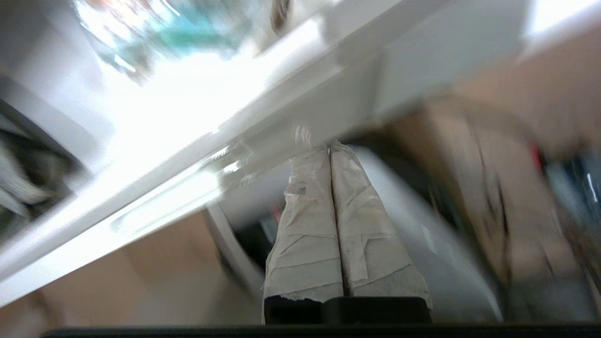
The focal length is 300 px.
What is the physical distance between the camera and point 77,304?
1.499m

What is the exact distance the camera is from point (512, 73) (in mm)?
579

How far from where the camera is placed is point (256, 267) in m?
0.673

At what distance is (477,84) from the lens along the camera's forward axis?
1.986 ft

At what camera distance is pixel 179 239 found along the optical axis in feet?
3.528

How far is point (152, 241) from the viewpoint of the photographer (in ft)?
3.745

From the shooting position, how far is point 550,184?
0.694 metres

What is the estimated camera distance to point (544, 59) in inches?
21.82

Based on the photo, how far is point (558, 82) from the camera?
571 millimetres
